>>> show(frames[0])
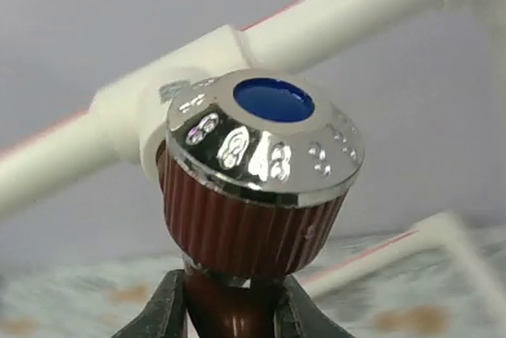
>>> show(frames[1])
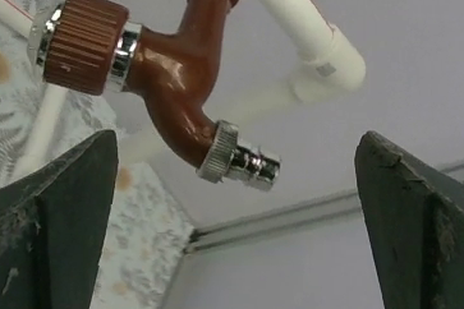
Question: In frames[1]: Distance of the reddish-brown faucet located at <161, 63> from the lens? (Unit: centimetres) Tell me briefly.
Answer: About 19.1 centimeters.

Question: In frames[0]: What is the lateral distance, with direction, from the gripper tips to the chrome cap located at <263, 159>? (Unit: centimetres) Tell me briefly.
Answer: 0.6 centimeters to the right to line up with the chrome cap located at <263, 159>.

